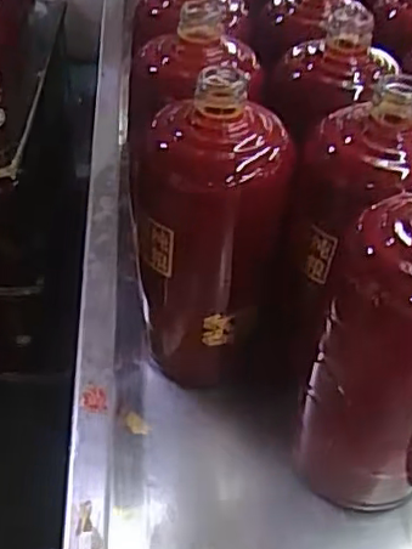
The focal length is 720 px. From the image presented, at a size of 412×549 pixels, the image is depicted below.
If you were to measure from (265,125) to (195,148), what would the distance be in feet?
0.132

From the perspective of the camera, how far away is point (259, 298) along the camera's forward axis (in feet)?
1.373

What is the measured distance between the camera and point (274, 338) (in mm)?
429

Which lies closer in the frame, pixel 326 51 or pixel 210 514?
pixel 210 514

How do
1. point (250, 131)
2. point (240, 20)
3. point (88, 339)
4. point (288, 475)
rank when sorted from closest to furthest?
point (250, 131) < point (288, 475) < point (88, 339) < point (240, 20)

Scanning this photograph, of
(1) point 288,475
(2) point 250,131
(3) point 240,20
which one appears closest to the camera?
(2) point 250,131

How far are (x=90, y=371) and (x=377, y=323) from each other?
203 millimetres

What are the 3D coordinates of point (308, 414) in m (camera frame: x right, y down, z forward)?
(0.055, 0.076, 0.390)

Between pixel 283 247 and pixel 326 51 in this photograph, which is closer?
pixel 283 247

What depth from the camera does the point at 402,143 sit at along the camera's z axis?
1.216 feet

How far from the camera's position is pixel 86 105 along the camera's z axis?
5.106 ft

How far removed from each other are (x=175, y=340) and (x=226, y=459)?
85 mm

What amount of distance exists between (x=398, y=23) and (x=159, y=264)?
288 mm

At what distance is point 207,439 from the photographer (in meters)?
0.431

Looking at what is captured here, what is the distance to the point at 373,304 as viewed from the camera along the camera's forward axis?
32.2 centimetres

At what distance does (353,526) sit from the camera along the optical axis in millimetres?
396

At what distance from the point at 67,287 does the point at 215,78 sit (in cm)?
84.4

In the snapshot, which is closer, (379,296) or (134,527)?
(379,296)

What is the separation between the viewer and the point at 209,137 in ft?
1.200

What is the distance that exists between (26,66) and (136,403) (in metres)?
0.856

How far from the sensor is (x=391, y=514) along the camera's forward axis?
398 mm

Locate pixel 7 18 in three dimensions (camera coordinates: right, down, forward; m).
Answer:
(-0.308, -0.397, 1.127)

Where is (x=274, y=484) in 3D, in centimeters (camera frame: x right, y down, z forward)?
(3.9, 11.9, 40.6)
